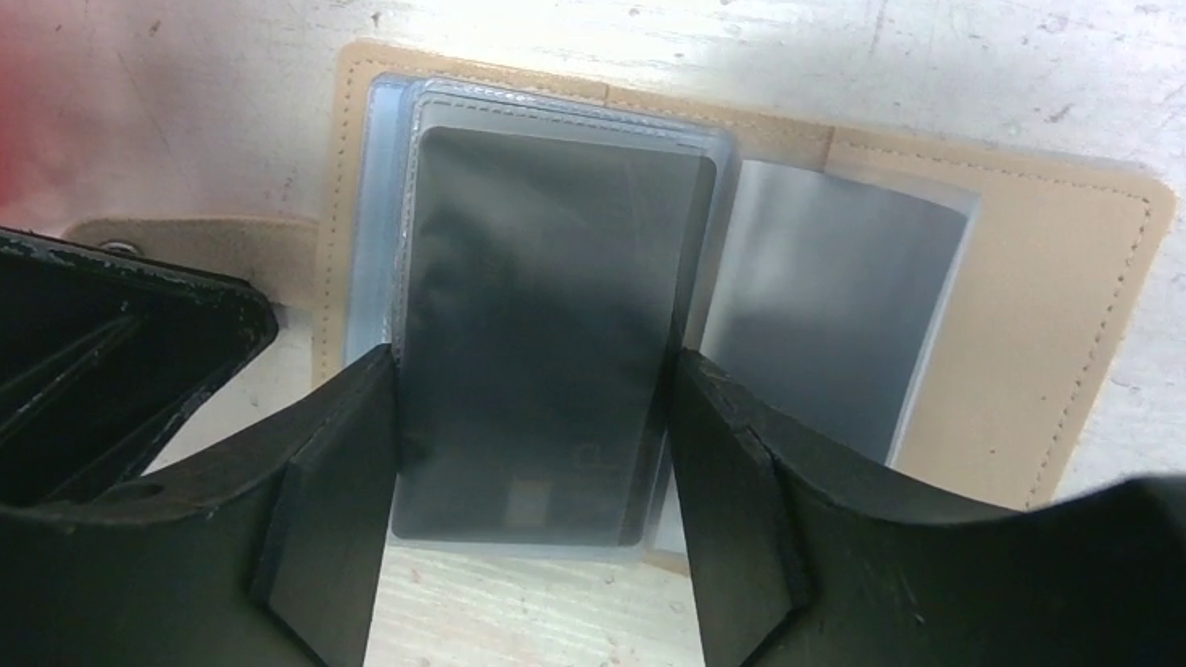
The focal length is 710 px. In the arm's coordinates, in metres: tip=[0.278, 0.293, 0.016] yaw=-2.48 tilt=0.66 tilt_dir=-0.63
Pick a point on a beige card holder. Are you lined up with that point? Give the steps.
Beige card holder: pixel (1071, 225)
Going straight down, the gripper lands at: (535, 363)
Error right in the picture ≈ 0.102 m
Error up in the picture ≈ 0.031 m
Picture right, in the arm's axes = (cos(yaw), sin(yaw)) = (cos(-2.48), sin(-2.48)) = (-0.789, -0.614)
Picture up, in the arm's axes = (-sin(yaw), cos(yaw)) = (0.614, -0.789)
Move = error right × picture right + error up × picture up = 0.102 × (-0.789, -0.614) + 0.031 × (0.614, -0.789) = (-0.061, -0.087) m
Goal = tip + move = (0.278, 0.293) + (-0.061, -0.087) = (0.217, 0.206) m
Distance to move = √((-0.061)² + (-0.087)²) = 0.106 m
Lined up (within 0.02 m)? 0.106 ≥ 0.02, so no
